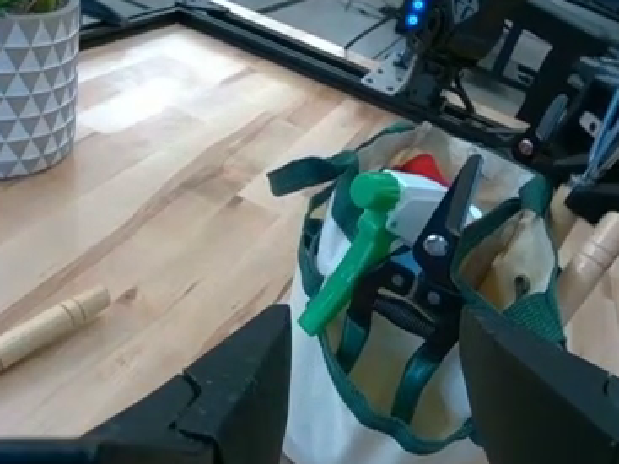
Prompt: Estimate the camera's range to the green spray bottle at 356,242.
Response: 22.3 cm

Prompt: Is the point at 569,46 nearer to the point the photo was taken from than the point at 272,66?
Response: no

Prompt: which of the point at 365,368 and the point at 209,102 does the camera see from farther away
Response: the point at 209,102

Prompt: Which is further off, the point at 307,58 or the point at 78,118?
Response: the point at 307,58

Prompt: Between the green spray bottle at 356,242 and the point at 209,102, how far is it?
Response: 43.9 cm

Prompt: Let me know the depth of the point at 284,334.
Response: 9.3 cm

